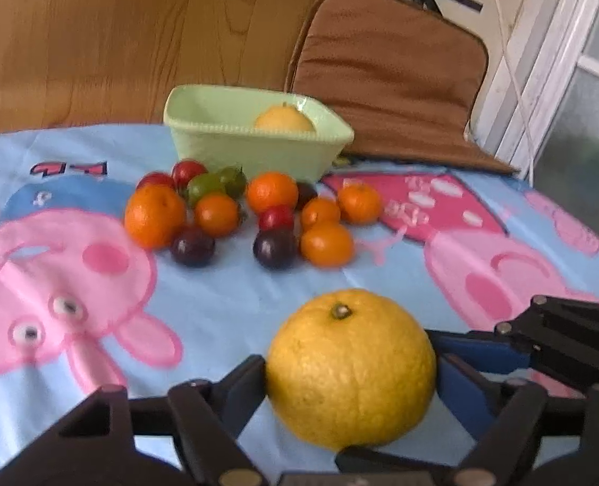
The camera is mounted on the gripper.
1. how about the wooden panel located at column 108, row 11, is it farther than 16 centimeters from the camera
Yes
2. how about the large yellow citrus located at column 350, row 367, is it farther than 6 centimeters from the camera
Yes
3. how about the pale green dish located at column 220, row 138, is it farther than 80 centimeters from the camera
No
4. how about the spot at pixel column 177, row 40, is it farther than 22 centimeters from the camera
Yes
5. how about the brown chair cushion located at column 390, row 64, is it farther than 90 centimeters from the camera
No
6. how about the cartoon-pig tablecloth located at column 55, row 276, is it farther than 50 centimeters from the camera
No
